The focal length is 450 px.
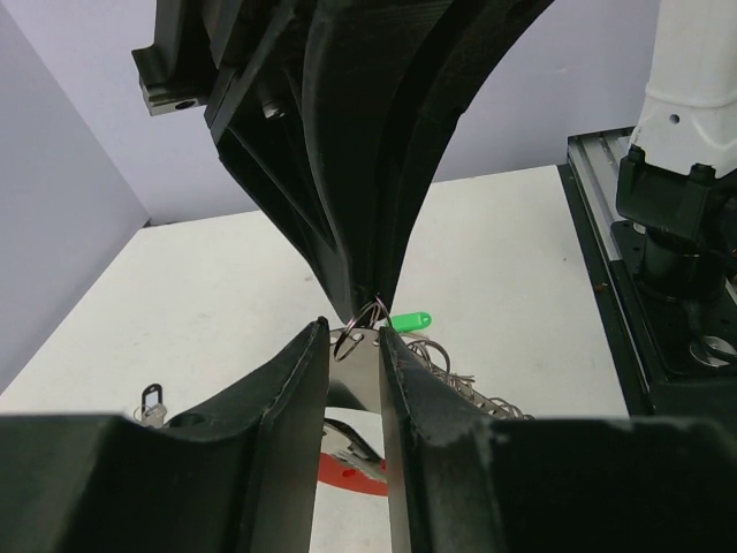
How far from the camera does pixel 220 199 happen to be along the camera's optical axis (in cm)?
80.2

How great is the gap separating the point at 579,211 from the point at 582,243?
5.9cm

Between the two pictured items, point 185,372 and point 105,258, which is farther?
point 105,258

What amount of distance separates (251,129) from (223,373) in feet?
1.332

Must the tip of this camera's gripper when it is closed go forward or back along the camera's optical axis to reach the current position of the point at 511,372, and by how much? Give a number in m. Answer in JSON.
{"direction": "forward", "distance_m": 0.245}

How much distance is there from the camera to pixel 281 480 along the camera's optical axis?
0.245 feet

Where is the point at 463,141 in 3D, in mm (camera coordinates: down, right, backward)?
(-205, 142, -661)

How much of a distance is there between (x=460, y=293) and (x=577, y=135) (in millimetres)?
330

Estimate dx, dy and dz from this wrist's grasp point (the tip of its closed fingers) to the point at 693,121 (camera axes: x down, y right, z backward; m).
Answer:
(-0.119, 0.214, -0.137)

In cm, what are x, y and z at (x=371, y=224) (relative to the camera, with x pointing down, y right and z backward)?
(-1.6, 0.1, -12.6)

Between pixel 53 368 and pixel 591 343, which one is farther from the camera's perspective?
pixel 53 368

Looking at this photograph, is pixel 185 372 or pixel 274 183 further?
pixel 185 372

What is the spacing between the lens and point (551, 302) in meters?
0.440

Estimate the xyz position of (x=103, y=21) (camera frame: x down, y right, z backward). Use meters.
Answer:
(-0.361, -0.365, -0.621)

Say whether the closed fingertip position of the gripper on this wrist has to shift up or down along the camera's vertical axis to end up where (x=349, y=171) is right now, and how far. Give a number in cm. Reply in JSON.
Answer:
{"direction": "up", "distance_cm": 4.3}

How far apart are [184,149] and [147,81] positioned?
685 millimetres

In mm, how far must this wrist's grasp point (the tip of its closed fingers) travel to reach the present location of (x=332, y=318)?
359

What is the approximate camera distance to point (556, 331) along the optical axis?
41.4 cm

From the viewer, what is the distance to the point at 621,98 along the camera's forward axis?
23.22 inches

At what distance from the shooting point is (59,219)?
671 mm

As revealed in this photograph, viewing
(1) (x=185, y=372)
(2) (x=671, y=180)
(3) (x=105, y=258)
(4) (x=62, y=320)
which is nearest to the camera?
(2) (x=671, y=180)

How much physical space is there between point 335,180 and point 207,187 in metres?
0.746

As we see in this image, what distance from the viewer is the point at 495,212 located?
568 millimetres

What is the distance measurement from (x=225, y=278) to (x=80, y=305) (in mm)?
240

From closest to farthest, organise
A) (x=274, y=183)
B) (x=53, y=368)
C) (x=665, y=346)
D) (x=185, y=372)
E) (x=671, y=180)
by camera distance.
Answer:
(x=274, y=183)
(x=671, y=180)
(x=665, y=346)
(x=185, y=372)
(x=53, y=368)

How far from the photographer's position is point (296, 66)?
9.5 centimetres

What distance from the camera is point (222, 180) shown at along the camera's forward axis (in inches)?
30.50
